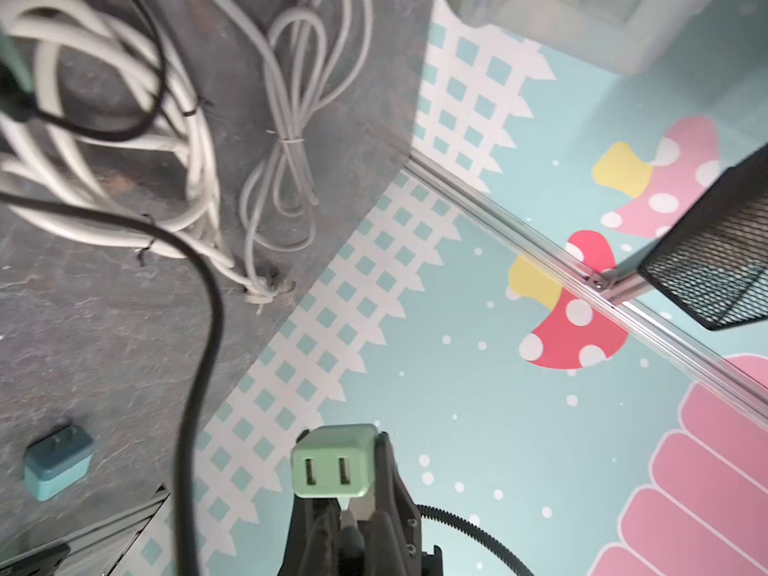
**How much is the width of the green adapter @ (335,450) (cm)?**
Around 4.9 centimetres

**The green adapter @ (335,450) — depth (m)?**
Around 0.214 metres

